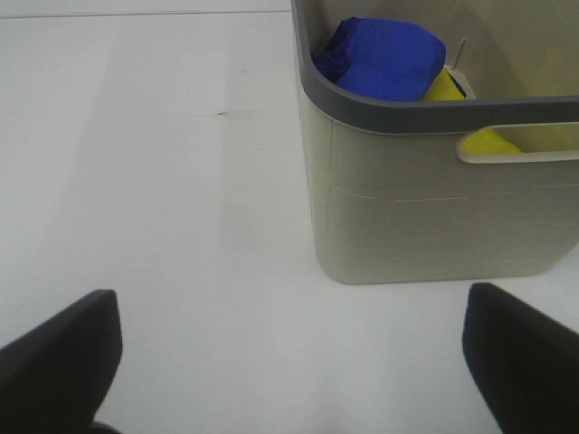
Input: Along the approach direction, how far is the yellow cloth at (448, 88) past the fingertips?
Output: 39.9 cm
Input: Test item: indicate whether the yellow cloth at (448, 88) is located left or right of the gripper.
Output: Right
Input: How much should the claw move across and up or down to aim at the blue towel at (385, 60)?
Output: Right: 10.0 cm, up: 4.3 cm
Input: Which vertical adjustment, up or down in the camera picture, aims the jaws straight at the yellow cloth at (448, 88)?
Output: Up
